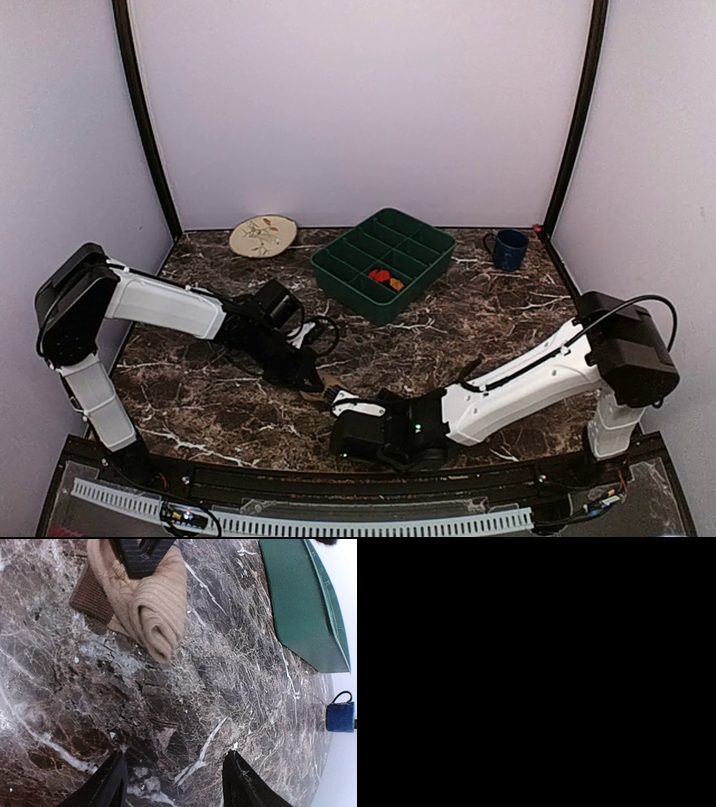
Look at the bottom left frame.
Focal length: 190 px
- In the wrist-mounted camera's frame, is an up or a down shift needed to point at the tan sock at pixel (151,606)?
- up
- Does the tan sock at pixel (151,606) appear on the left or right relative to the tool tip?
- left
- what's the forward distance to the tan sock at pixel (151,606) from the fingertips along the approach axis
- 3.1 cm
